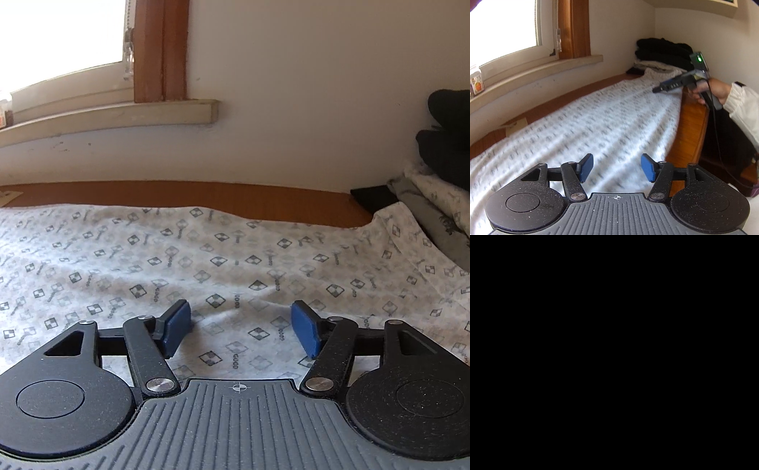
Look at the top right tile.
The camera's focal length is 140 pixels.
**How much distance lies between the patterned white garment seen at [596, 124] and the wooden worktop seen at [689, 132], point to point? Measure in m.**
I get 0.195m.

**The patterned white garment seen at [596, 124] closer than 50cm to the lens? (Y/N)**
Y

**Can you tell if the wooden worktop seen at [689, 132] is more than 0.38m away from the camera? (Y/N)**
N

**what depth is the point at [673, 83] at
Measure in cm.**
I'd say 35.2cm.

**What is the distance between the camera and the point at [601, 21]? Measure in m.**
Roughly 0.426m.

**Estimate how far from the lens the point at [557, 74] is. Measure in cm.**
I'd say 39.0cm.

